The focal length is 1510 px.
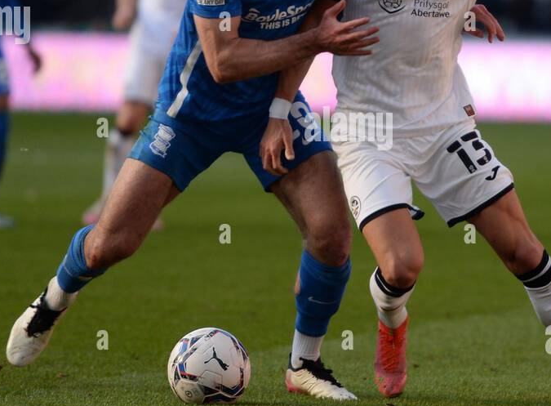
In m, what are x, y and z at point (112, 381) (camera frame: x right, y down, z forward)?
(-0.67, 0.73, 6.29)

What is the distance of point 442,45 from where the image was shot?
5989mm

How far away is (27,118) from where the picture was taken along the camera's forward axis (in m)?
20.5

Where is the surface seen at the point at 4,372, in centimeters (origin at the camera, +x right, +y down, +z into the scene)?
(-114, 71, 645)

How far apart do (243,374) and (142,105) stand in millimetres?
5652

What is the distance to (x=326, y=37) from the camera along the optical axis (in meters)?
5.48

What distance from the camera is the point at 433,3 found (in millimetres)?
5925

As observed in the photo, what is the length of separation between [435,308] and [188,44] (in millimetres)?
2886

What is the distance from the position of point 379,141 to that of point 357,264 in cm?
405

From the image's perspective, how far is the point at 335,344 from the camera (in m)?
7.29

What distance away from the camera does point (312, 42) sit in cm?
551

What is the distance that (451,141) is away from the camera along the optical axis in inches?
234

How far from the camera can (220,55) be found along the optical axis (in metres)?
5.61

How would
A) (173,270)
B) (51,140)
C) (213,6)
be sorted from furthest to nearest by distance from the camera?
(51,140)
(173,270)
(213,6)

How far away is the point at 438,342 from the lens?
7.29m

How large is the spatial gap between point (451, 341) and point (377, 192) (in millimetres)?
1649

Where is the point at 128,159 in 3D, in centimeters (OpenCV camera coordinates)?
(-58, -17, 602)

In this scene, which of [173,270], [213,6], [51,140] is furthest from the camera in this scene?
[51,140]

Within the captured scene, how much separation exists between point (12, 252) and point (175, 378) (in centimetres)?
443

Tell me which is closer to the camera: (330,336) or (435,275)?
(330,336)

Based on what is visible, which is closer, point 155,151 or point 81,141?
point 155,151

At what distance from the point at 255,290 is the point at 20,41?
11201 mm

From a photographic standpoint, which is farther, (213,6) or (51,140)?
(51,140)
